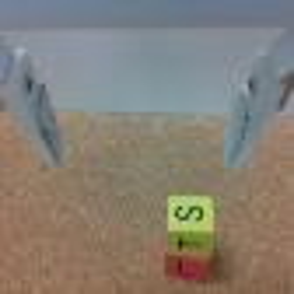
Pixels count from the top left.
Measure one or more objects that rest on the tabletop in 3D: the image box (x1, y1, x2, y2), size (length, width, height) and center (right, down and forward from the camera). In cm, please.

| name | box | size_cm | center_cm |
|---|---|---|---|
| red letter block | [164, 245, 206, 284] | [3.4, 0.8, 3.3] | [3.1, 10.0, 30.5] |

